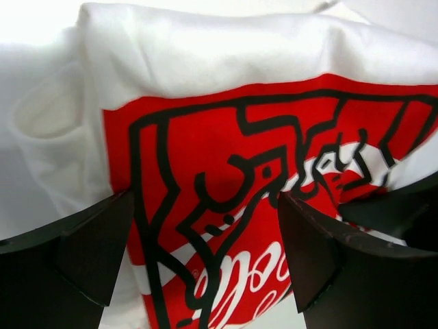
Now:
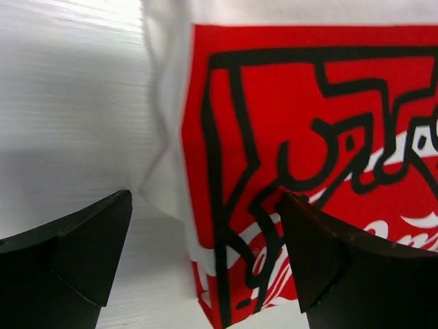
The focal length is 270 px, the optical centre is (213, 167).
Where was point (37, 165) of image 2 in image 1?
out of view
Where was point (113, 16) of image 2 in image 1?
hidden
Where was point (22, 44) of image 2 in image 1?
out of view
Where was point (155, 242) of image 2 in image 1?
out of view
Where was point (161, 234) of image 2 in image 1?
out of view
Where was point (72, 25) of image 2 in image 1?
out of view
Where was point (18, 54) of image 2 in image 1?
out of view
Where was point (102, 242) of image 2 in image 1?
on the gripper
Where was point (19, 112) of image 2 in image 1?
out of view
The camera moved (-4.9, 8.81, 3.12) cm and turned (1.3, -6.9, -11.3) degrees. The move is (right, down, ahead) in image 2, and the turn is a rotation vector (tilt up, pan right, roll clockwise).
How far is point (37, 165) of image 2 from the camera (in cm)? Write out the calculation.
Match in image 1: out of view, so can't triangulate
Depth ≈ 12.9 cm
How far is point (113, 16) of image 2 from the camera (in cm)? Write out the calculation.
Match in image 1: hidden, so can't triangulate
Depth ≈ 11.5 cm
